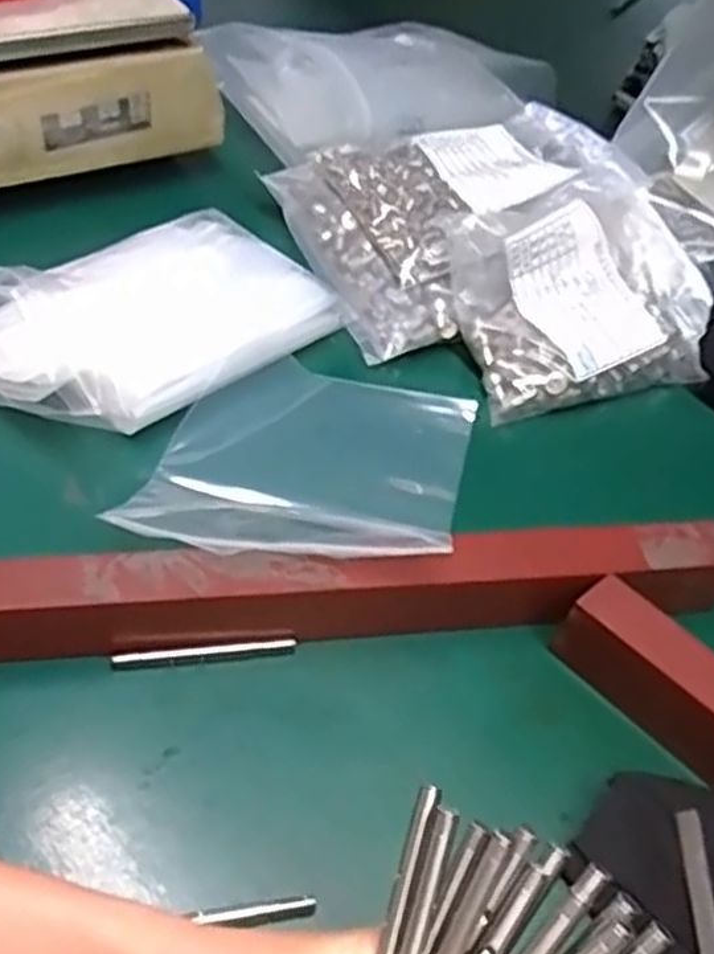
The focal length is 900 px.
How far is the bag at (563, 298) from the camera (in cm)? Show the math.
Edges: (459, 331), (705, 279)
Physical span: about 14.9 cm
Span in the image = sqrt((705 - 459)^2 + (331 - 279)^2) = 251 px
Distance from the camera = focal length * physical span / span in the image = 900 * 14.9 / 251 = 53.4 cm
